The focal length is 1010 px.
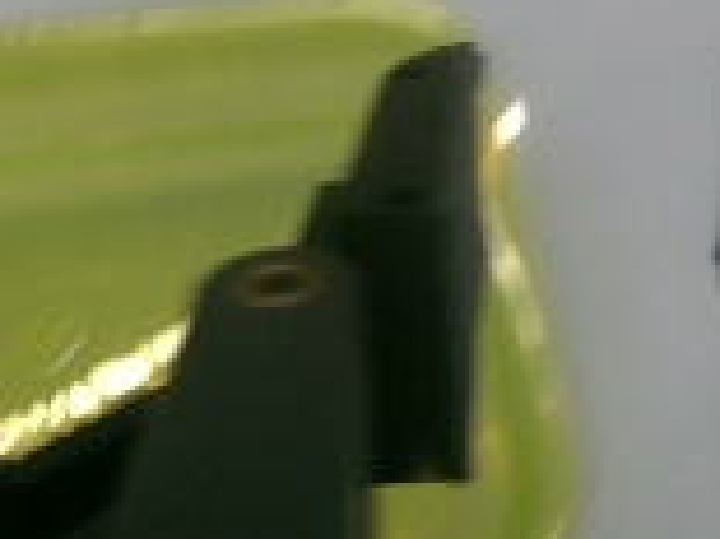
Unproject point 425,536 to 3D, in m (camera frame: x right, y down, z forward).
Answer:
(0.013, 0.050, 0.199)

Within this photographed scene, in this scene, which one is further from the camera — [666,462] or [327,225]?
[666,462]

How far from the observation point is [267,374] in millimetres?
71

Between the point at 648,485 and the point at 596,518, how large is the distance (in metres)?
0.012

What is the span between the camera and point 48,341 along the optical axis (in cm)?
21.5

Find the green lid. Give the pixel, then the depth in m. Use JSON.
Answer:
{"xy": [20, 230], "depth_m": 0.222}

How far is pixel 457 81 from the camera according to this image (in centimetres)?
10.4

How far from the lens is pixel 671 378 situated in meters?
0.208

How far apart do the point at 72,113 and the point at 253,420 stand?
0.175 meters

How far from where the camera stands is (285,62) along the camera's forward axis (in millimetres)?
229

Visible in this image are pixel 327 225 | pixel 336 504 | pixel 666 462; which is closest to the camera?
pixel 336 504

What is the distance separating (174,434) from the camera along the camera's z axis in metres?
0.066

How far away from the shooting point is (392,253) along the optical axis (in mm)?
83

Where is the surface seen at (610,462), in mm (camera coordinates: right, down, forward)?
(51, 39, 203)

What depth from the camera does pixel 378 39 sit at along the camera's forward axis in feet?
0.754

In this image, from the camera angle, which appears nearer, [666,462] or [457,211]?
[457,211]

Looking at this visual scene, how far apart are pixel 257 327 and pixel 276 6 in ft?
0.556

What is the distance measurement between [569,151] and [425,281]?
151mm
